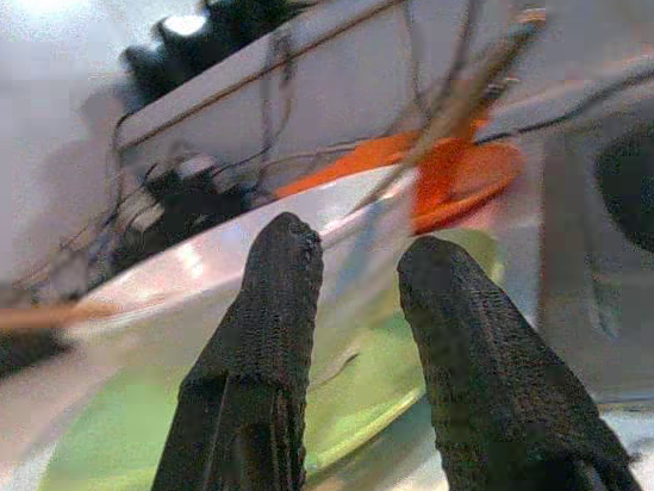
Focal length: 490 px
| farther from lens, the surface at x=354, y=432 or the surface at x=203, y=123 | surface at x=203, y=123 |
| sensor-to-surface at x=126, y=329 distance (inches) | 5.5 |
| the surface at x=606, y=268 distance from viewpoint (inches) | 8.0 |
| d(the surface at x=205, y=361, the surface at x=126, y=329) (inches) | 3.3 |
